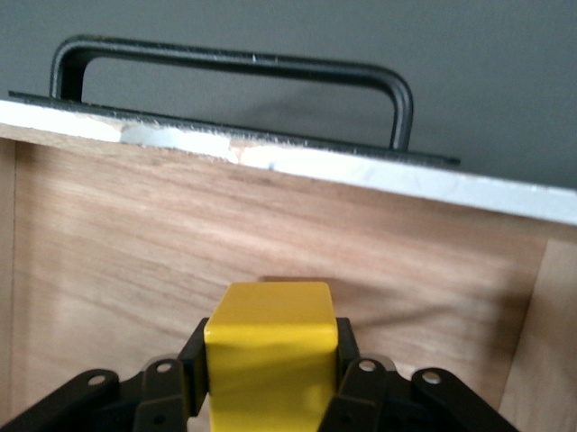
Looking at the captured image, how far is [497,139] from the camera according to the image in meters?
0.249

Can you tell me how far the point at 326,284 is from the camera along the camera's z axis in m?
0.166

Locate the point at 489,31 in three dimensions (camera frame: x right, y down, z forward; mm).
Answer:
(134, -127, 234)

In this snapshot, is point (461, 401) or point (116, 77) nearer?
point (461, 401)

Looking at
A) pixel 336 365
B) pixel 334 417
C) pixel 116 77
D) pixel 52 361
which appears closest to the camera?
pixel 334 417

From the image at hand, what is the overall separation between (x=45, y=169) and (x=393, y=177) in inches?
8.02

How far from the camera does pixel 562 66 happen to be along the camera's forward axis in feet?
0.757

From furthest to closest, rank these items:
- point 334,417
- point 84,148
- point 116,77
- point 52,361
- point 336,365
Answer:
point 116,77
point 52,361
point 84,148
point 336,365
point 334,417

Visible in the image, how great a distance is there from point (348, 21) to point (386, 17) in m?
0.027

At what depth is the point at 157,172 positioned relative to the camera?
19.0cm

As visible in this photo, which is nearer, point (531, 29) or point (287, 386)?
point (287, 386)

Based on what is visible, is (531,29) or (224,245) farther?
(531,29)

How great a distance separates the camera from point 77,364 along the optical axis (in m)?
0.223

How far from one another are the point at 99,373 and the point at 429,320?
14.6 centimetres

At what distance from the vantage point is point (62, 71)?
0.155 metres

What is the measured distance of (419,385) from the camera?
106 mm

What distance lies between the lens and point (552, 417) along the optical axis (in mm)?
141

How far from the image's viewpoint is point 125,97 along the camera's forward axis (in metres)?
0.300

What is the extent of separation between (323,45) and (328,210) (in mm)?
150

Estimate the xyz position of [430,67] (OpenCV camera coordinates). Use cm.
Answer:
(9.9, -10.7, 24.7)

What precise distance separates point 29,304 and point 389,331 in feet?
0.734

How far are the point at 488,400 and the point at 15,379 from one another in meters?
0.295

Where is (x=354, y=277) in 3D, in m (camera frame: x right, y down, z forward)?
(0.033, 0.031, 0.179)
